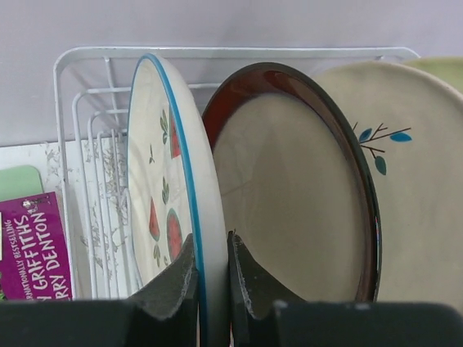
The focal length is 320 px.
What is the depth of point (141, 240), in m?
0.281
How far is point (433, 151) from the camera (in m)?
0.182
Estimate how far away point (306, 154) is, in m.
0.174
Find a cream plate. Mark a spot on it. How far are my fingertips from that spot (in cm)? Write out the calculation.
Where the fingertips would meet: at (215, 241), depth: about 14.9 cm
Cream plate: at (419, 130), depth: about 18.8 cm
Ahead = object depth - fingertip depth = 18.8 - 14.9 = 3.9 cm
Right of the fingertips: about 12.0 cm
Down from the fingertips: about -6.0 cm
Total distance = sqrt(ahead^2 + right^2 + down^2) = sqrt(3.9^2 + 12.0^2 + (-6.0)^2) = 14.0 cm
